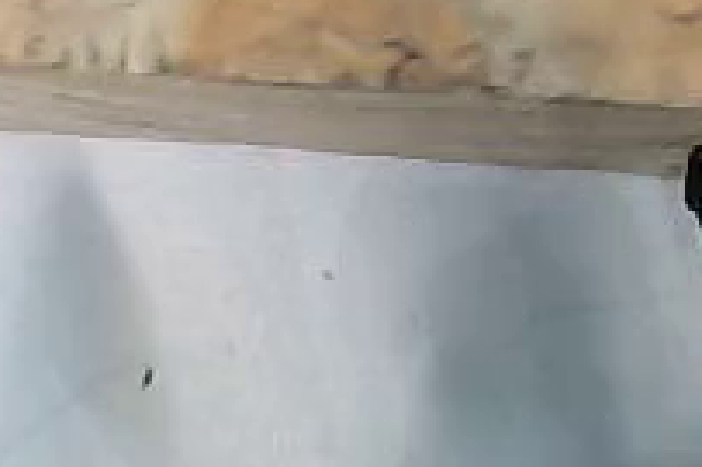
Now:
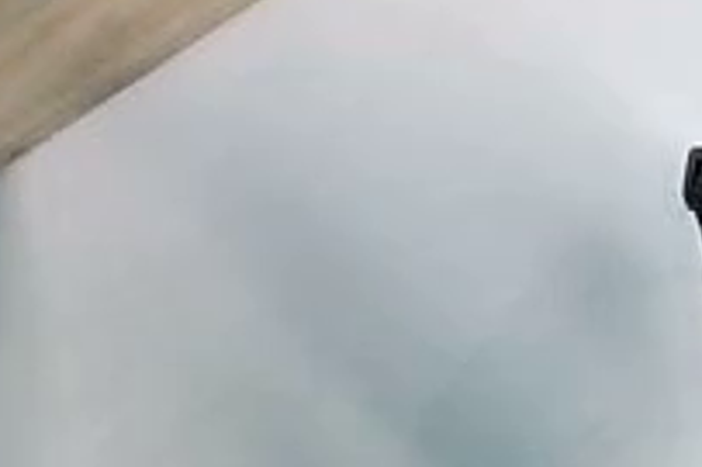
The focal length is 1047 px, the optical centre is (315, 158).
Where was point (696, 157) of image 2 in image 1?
on the gripper
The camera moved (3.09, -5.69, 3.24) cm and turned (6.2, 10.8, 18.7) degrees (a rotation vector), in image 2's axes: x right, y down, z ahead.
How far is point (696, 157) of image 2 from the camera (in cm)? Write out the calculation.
Same point in image 1: it moves with the camera, so can't triangulate
Depth ≈ 9.6 cm
